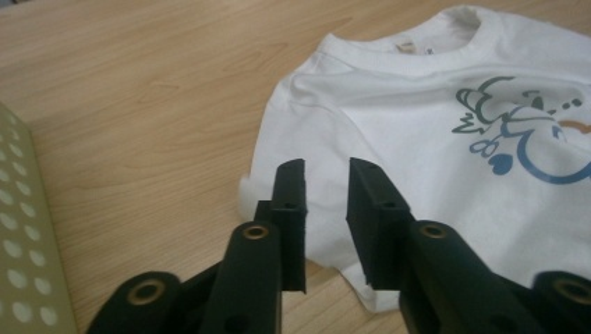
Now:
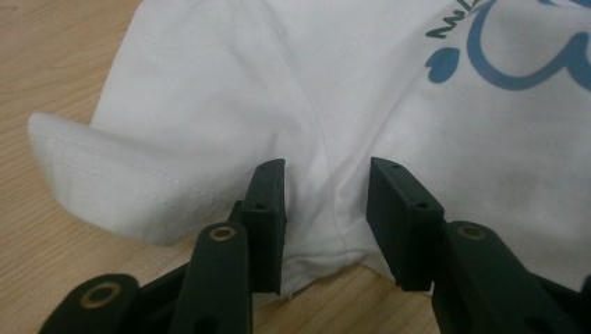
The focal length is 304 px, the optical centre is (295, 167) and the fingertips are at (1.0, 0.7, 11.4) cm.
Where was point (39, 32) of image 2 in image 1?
[193, 106]
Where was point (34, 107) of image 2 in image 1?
[190, 156]
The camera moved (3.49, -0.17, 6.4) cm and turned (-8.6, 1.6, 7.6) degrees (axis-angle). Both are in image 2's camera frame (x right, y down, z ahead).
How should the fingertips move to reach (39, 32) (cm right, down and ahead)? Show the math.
Same point in image 1: (193, 106)
Lens distortion: small
Corrected for the turn = (193, 106) rotated by (8.6, -1.6, -7.6) degrees = (169, 72)
Shift in x = 169 - 39 = 130 px
Pixels from centre = 169 - 295 = -126 px
Depth = (focal length * move right - pixels from centre * move ahead) / shift = (304 * 3.49 - (-126) * 6.4) / 130 = (1060.96 - (-806.4)) / 130 = 1867.36 / 130 = 14.4 cm
Right of the camera: about -12.3 cm
Down from the camera: about -6.5 cm
Offset = (right, down, depth) - fingertips = (-12.3, -6.5, 14.4) - (1.0, 0.7, 11.4) = (-13.3, -7.2, 3.0) cm
Between the fingers? no
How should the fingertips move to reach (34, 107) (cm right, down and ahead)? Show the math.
Same point in image 1: (190, 156)
Lens distortion: small
Corrected for the turn = (190, 156) rotated by (8.6, -1.6, -7.6) degrees = (175, 125)
Shift in x = 175 - 34 = 141 px
Pixels from centre = 175 - 295 = -120 px
Depth = (focal length * move right - pixels from centre * move ahead) / shift = (304 * 3.49 - (-120) * 6.4) / 141 = (1060.96 - (-768)) / 141 = 1828.96 / 141 = 13.0 cm
Right of the camera = (x - centre x) * depth / focal length = (34 - 295) * 13.0 / 304 = -11.2 cm
Down from the camera = (y - centre y) * depth / focal length = (107 - 167) * 13.0 / 304 = -2.6 cm
Offset = (right, down, depth) - fingertips = (-11.2, -2.6, 13.0) - (1.0, 0.7, 11.4) = (-12.2, -3.3, 1.6) cm
Between the fingers? no
